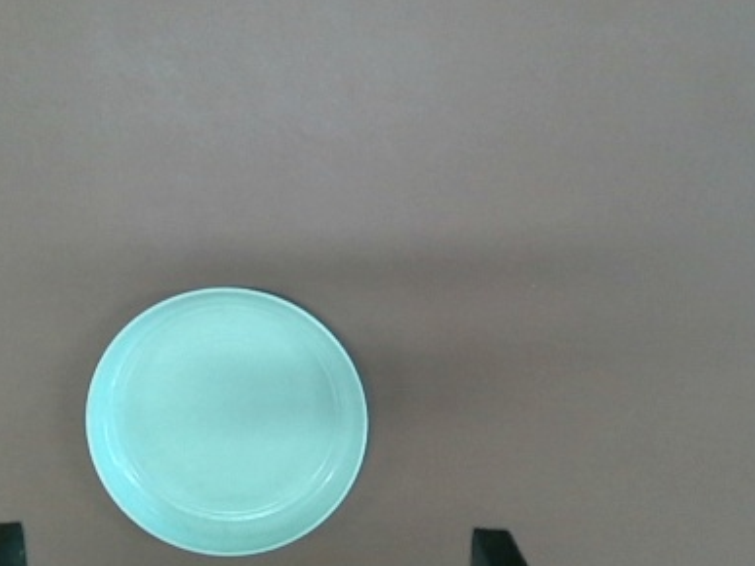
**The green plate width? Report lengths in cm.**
About 20 centimeters, judging by the image.

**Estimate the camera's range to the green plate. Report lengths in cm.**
The camera is 55 centimeters from the green plate.

